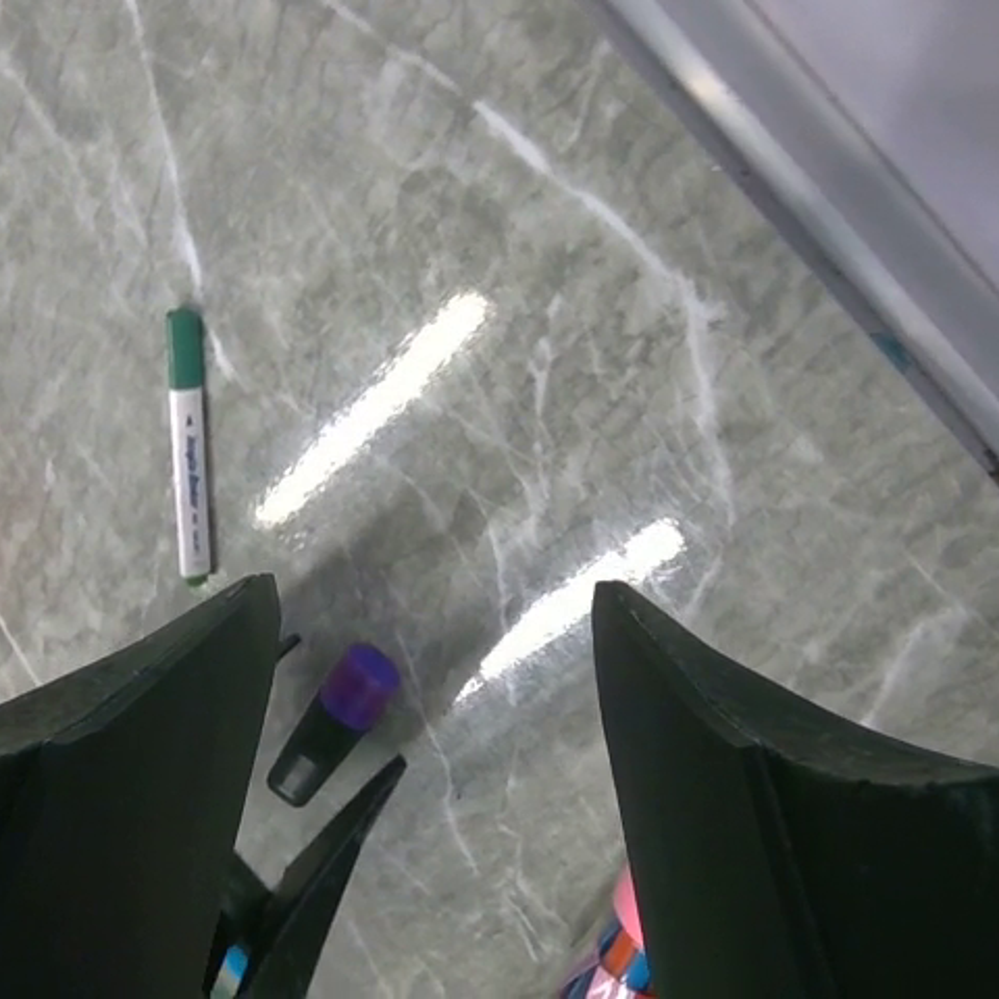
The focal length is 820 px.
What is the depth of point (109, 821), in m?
0.081
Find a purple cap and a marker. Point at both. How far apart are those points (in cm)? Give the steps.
Purple cap: at (363, 681), depth ~ 34.4 cm
Marker: at (182, 321), depth ~ 31.9 cm
Difference in the image plane ~ 16.1 cm
Depth difference = 34.4 - 31.9 = 2.5 cm
Distance = sqrt(difference in the image plane**2 + depth difference**2) = sqrt(16.1**2 + 2.5**2) = 16.3 cm
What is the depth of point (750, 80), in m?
0.238
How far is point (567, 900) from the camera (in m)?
0.374
